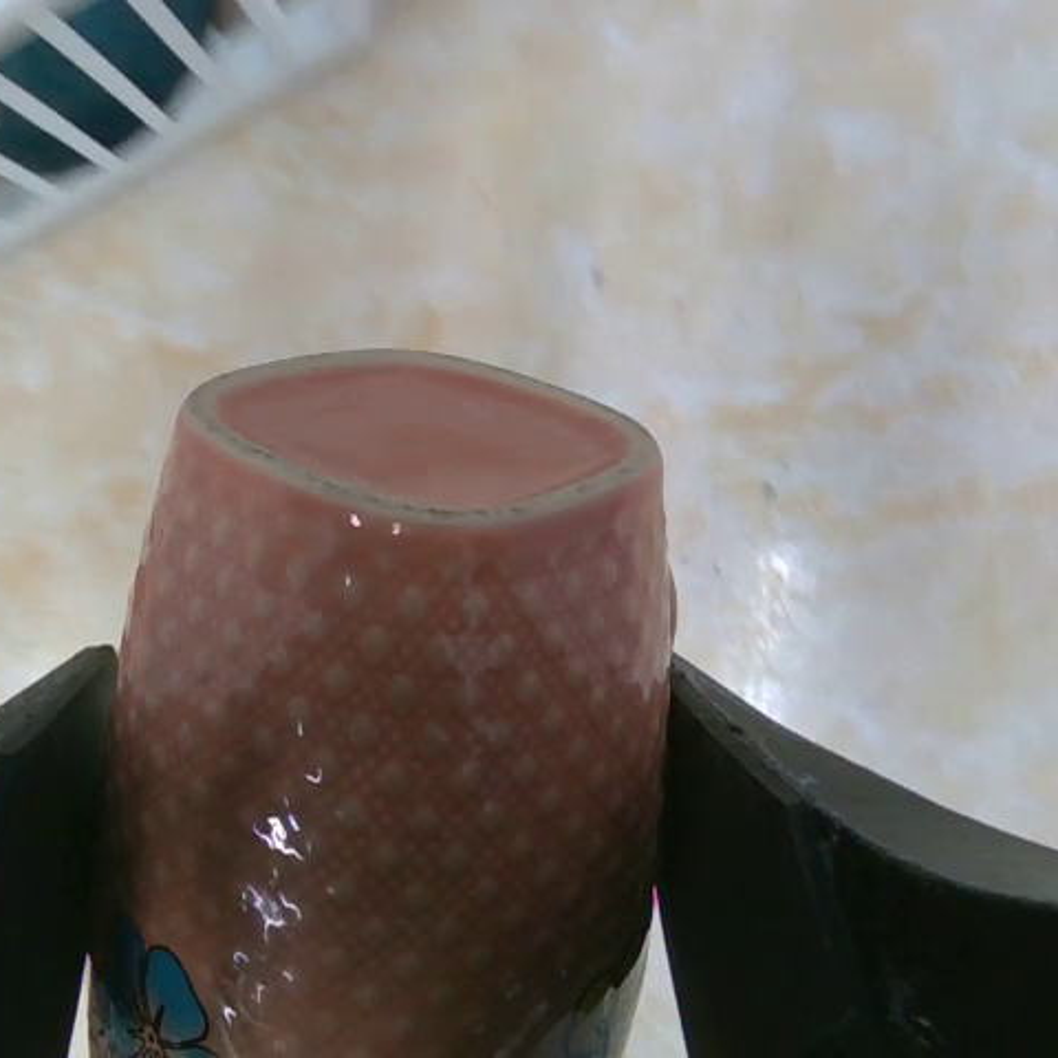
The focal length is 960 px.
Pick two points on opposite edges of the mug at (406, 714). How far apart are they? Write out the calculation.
True size ≈ 6.4 cm
Edges: (119, 693), (665, 734)
Apparent size = sqrt((665 - 119)^2 + (734 - 693)^2) = 548 px
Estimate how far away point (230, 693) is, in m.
0.09
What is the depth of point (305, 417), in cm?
10.6
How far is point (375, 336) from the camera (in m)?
0.31
